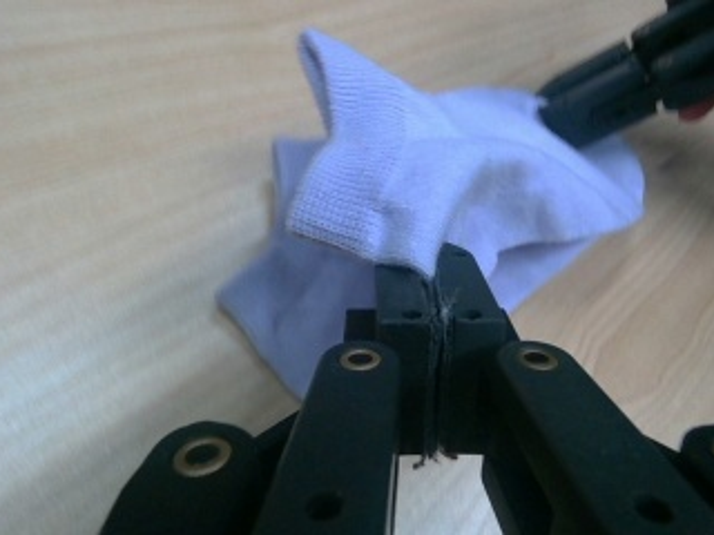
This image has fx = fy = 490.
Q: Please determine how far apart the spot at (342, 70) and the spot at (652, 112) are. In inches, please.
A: Around 5.5 inches.
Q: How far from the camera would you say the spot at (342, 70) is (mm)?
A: The camera is 106 millimeters from the spot at (342, 70).
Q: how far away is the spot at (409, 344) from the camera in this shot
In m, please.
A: The camera is 0.074 meters from the spot at (409, 344).
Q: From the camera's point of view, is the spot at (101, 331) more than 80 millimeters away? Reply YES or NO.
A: YES
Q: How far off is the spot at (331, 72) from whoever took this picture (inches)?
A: The depth is 4.2 inches.
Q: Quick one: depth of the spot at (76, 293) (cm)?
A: Close to 13.0 centimeters.
